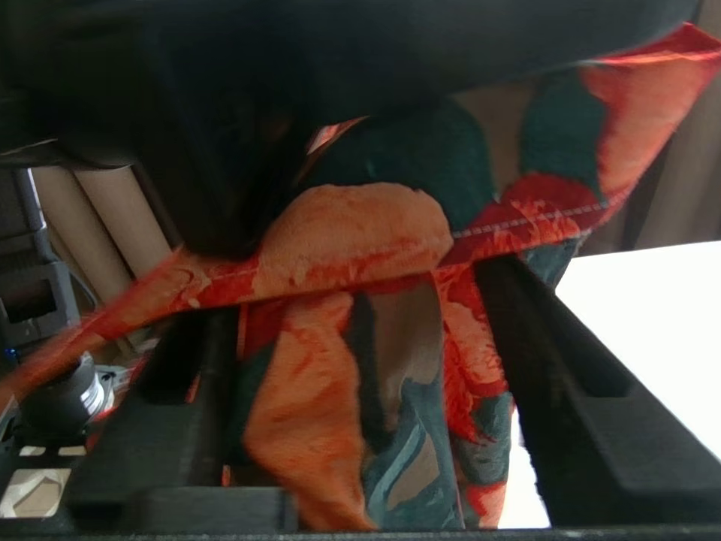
Give me the depth of the spot at pixel [691, 294]. In inches, please.
about 22.5 inches

Please report the distance between the lens and the spot at pixel [34, 476]. In inches, please.
about 19.3 inches

Which one is more in the foreground, the spot at pixel [589, 293] or the spot at pixel [5, 234]?
the spot at pixel [5, 234]

The spot at pixel [610, 307] and the spot at pixel [691, 294]: distance? In inches, please.
about 3.4 inches

What's the distance from my viewpoint to the spot at pixel [52, 315]? In inches, please.
about 17.8 inches

